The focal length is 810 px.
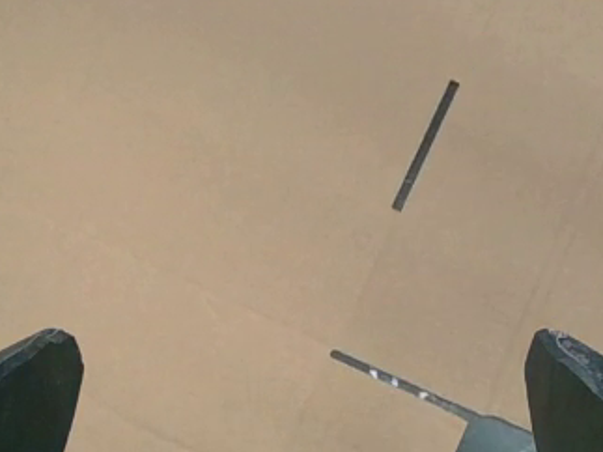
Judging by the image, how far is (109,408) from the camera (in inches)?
12.67

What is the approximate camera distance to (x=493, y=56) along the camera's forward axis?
331 millimetres

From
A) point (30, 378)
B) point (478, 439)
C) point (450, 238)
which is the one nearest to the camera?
point (30, 378)

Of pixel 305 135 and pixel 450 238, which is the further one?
pixel 305 135

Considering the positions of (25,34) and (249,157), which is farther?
(25,34)

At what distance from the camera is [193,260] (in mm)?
332

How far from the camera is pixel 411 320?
0.308 metres

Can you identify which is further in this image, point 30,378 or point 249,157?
point 249,157

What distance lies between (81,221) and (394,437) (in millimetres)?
159

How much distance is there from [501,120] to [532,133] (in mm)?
14

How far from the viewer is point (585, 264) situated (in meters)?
0.300

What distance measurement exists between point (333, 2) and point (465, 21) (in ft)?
0.190

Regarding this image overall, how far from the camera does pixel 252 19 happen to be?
35.9 cm

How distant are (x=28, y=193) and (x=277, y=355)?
0.436 feet

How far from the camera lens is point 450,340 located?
0.993 ft

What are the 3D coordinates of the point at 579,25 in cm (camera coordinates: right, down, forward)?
(11.4, -8.2, 32.8)

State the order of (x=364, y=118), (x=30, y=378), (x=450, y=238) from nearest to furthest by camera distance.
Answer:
(x=30, y=378), (x=450, y=238), (x=364, y=118)

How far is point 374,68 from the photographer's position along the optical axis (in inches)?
13.40

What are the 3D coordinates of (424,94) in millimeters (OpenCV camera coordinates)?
(51, -54, 333)

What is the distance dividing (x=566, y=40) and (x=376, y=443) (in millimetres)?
178

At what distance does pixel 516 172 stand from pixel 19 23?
0.236 m

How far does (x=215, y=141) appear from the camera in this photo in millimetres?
346

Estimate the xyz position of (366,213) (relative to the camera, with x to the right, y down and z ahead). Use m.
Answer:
(0.026, -0.005, 0.323)
